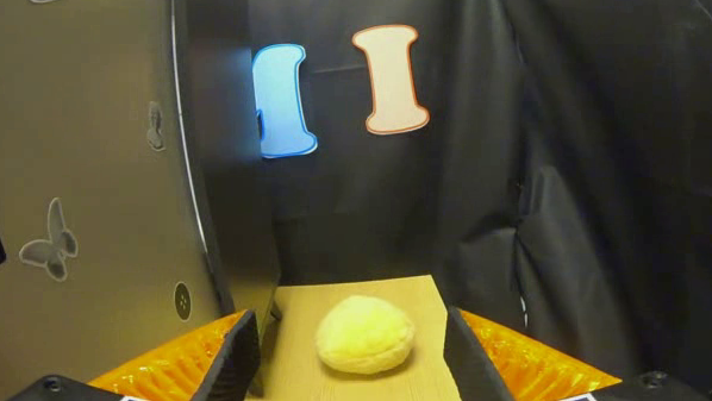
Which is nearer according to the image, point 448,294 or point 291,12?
point 291,12

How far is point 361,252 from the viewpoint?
3.225 feet

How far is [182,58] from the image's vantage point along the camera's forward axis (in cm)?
30.8

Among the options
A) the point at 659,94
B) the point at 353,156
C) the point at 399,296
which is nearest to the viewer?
the point at 659,94

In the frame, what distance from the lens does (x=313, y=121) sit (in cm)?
88.2

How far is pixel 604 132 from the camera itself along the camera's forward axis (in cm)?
57.6

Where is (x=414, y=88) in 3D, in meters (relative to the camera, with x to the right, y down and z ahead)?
(0.147, -0.309, 0.881)

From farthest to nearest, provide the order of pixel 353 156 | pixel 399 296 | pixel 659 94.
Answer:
pixel 353 156, pixel 399 296, pixel 659 94

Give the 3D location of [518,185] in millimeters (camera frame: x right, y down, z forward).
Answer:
(419, -36, 911)

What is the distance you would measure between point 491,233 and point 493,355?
91.2 cm

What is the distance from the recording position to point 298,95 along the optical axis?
0.840m

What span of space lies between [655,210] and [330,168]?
2.341 feet

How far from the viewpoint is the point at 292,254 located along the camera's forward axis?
0.957 meters

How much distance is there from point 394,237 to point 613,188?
1.833ft

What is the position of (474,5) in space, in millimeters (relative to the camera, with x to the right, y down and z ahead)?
(312, -560, 816)

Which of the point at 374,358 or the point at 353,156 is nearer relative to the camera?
the point at 374,358

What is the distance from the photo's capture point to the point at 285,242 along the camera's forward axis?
0.946 m

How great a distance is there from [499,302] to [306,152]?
2.228ft

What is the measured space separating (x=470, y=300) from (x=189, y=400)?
3.290 feet

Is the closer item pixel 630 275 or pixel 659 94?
pixel 659 94

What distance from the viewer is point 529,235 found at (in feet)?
2.914

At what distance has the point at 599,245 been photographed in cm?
68.3

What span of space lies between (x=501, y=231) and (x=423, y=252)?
0.724ft
